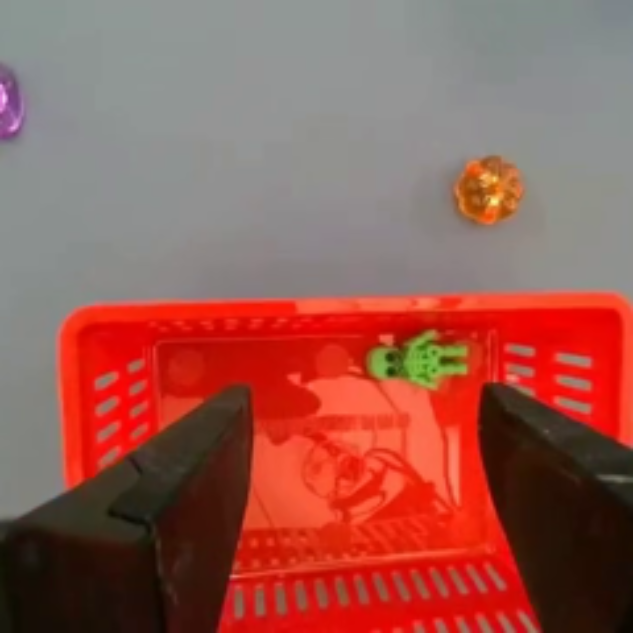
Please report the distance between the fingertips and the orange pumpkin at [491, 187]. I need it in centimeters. Around 12.3 cm to the orange pumpkin at [491, 187].
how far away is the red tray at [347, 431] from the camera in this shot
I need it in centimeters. The red tray at [347, 431] sits about 20.4 cm away.
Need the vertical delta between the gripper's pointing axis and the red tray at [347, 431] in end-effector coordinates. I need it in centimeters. That's 5.5 cm down, gripper frame.
